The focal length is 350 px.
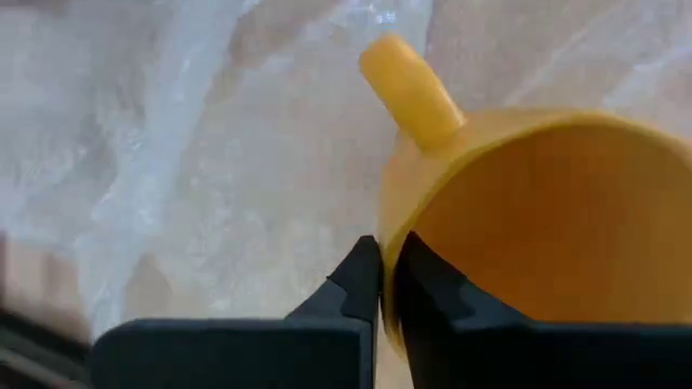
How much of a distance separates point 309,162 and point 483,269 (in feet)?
0.400

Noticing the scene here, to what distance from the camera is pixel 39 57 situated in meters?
0.261

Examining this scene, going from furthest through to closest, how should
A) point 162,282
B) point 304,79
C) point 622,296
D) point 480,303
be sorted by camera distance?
point 162,282 > point 304,79 > point 622,296 > point 480,303

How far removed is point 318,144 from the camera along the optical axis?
0.701 feet

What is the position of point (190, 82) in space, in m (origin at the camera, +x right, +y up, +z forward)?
(-0.106, 0.077, 0.232)

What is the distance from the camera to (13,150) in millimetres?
278

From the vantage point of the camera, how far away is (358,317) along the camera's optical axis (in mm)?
60

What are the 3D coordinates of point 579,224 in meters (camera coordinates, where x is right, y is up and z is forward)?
(0.082, -0.009, 0.124)

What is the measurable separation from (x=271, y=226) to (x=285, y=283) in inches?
1.57

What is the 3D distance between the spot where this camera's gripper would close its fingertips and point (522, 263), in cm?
6.3

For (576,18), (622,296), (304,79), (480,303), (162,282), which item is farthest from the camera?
(162,282)

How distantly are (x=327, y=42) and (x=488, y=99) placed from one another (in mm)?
96

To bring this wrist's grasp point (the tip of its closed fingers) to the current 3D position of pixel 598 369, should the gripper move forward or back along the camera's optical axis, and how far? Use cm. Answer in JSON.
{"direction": "back", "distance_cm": 7.4}

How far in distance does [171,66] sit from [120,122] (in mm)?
58

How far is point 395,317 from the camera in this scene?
0.284ft

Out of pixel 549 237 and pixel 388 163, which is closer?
pixel 549 237

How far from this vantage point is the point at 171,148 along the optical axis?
0.244 meters

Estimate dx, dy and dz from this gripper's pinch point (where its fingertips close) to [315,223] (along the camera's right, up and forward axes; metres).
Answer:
(-0.032, 0.003, 0.113)

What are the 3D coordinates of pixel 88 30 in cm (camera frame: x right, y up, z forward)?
(-18.6, 11.9, 24.7)

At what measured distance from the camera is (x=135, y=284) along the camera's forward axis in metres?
0.271

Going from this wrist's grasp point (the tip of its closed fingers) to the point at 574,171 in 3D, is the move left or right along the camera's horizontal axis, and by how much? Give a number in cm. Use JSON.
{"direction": "right", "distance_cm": 6.8}

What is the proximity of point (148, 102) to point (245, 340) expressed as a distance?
259 mm

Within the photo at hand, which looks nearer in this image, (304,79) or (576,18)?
(576,18)

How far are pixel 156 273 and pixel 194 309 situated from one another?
0.041 metres

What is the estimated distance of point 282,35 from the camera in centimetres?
20.9

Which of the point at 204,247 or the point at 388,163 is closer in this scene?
the point at 388,163

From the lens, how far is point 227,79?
0.736ft
